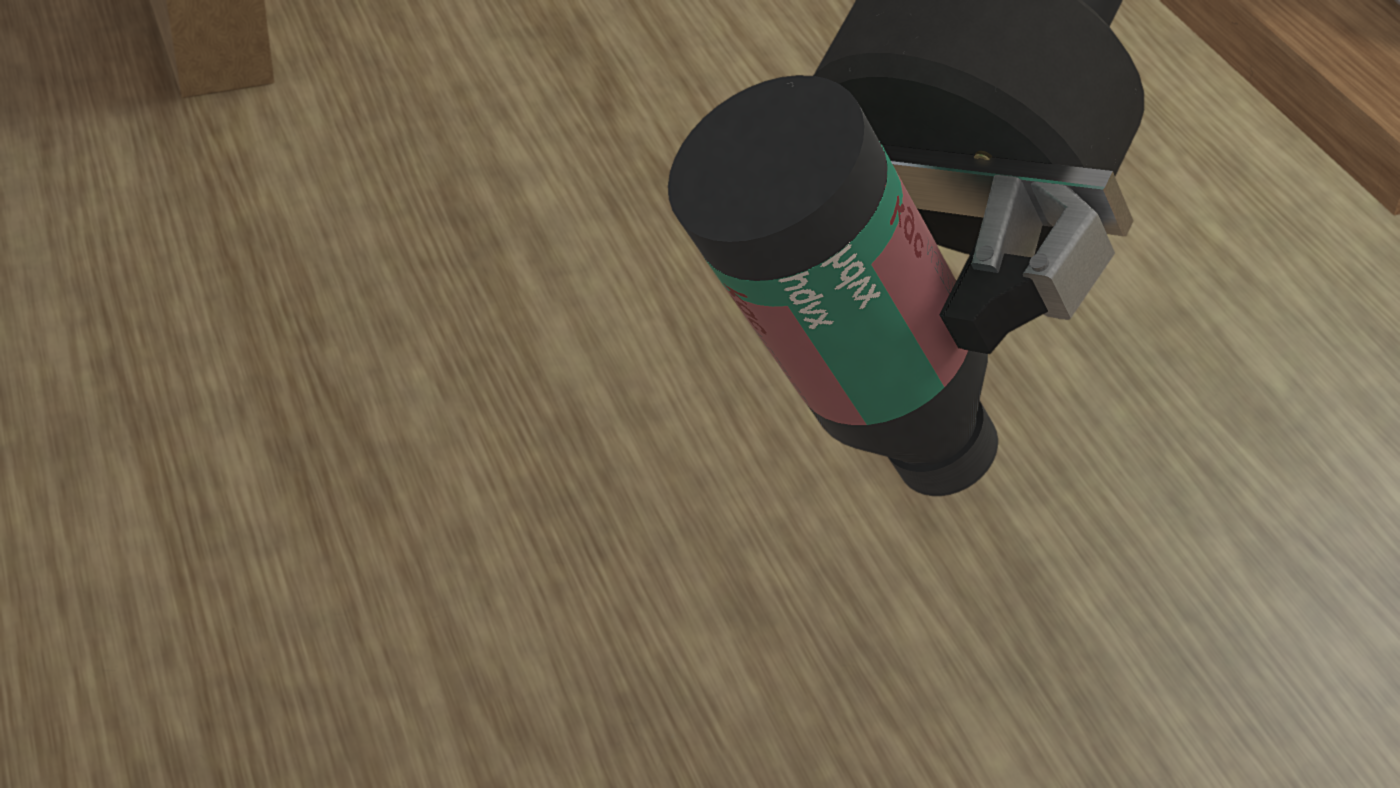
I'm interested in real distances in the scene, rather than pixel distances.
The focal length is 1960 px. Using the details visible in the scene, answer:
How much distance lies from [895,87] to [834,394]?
8.0 cm

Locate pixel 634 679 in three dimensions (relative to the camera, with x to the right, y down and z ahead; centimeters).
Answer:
(-5.8, 25.2, 173.2)

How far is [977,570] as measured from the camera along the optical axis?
6.070 feet

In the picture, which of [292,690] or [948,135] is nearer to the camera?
[948,135]

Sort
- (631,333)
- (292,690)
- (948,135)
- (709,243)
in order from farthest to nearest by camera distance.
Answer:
(631,333) > (292,690) > (948,135) > (709,243)

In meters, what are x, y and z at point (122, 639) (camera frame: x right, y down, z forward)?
(-0.515, 0.219, 1.747)

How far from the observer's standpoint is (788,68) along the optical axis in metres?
2.53

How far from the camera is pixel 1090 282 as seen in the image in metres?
0.49

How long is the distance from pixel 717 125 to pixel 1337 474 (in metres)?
1.64

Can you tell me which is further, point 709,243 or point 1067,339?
point 1067,339

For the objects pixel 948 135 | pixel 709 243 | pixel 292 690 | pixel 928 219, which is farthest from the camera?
pixel 292 690

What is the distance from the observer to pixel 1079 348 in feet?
6.92

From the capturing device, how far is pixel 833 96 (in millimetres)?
460

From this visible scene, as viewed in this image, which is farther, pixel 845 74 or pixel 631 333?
pixel 631 333

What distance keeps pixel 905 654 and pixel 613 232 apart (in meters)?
0.70

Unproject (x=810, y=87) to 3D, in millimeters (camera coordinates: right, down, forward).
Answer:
(26, -73, 465)

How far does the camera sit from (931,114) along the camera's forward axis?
50.0 cm

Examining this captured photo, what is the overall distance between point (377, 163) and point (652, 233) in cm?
35.3

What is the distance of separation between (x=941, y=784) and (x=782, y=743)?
0.456ft

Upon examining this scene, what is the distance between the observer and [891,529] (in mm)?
1888

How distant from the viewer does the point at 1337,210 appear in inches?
91.64

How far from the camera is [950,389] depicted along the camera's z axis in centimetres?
49.9

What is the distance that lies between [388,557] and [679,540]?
274mm
